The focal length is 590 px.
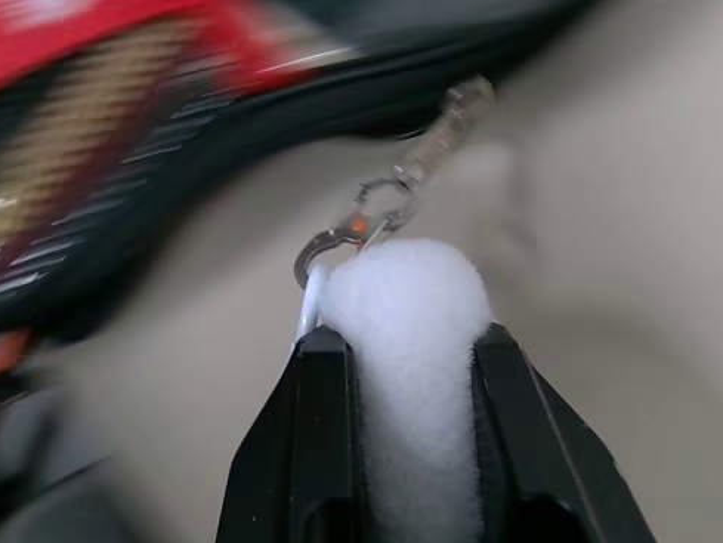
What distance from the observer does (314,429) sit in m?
0.062

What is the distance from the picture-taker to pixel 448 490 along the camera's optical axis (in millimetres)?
67

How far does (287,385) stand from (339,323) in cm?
1.2

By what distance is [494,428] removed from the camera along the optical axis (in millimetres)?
64

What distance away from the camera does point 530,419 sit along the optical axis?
6.4cm

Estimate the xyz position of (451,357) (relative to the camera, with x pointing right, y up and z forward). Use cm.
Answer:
(1.1, -1.1, 7.4)

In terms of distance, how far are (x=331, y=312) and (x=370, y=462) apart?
0.022m

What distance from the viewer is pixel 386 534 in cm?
6.7

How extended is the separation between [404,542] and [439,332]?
2.6cm

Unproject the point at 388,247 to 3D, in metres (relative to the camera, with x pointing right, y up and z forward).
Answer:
(0.004, 0.004, 0.088)

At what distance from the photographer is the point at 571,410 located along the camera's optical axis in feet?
0.229

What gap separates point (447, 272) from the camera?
0.271ft

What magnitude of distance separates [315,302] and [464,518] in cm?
4.1

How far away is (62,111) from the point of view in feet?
0.511

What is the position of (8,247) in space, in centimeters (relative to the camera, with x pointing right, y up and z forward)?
(-9.6, 0.6, 15.5)

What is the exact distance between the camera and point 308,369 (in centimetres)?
7.1
